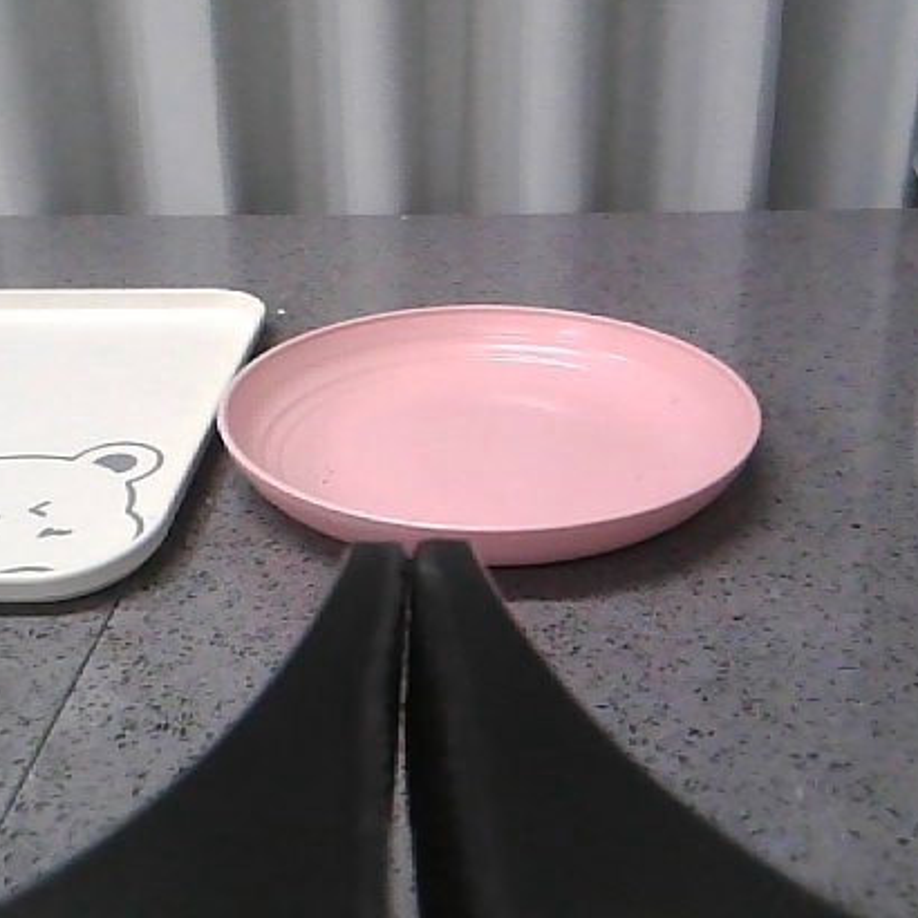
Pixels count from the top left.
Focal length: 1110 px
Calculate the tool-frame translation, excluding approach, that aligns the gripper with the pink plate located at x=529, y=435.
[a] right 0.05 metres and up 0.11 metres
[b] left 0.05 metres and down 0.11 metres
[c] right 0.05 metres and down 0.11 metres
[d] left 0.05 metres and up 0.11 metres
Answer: c
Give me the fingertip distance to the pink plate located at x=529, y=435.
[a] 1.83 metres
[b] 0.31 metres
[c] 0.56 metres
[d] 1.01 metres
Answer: b
